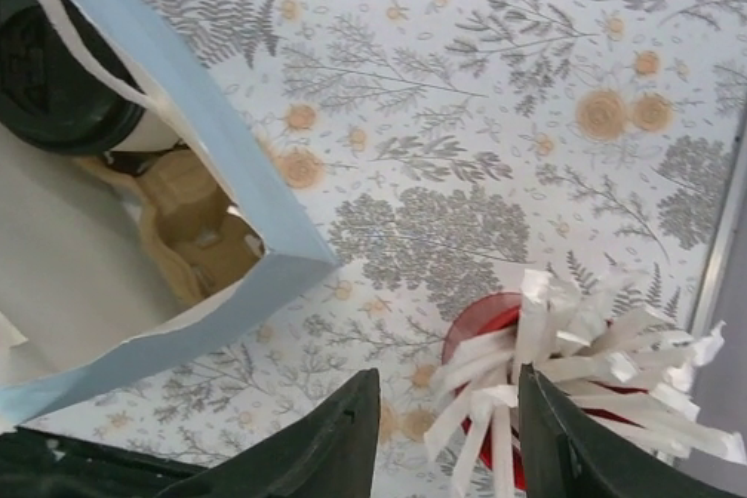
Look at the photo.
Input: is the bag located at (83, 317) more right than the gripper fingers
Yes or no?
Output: no
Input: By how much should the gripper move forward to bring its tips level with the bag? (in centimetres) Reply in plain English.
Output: The bag lies ahead of the gripper tips, along the gripper axis, by 9.4 centimetres.
